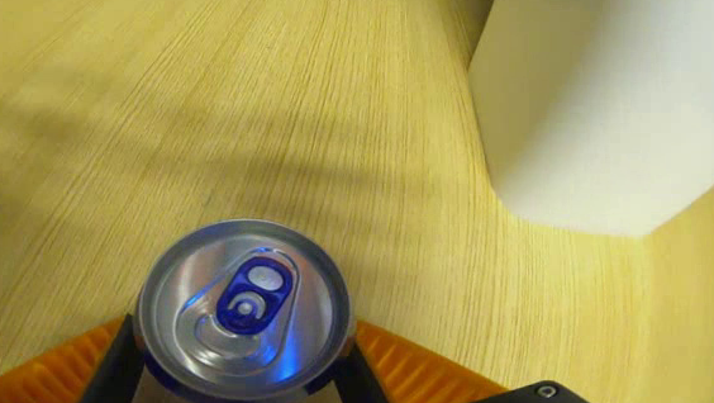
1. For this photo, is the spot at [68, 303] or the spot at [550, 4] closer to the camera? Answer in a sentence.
That would be the spot at [68, 303].
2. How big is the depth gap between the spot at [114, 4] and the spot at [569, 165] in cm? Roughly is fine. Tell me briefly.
About 9 centimeters further away.
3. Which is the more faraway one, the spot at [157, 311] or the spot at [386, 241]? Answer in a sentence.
The spot at [386, 241], it's more distant.
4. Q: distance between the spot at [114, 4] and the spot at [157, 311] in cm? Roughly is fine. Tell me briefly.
About 37 centimeters apart.
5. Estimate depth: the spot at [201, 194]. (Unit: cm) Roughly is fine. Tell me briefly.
Roughly 22 centimeters from the viewpoint.
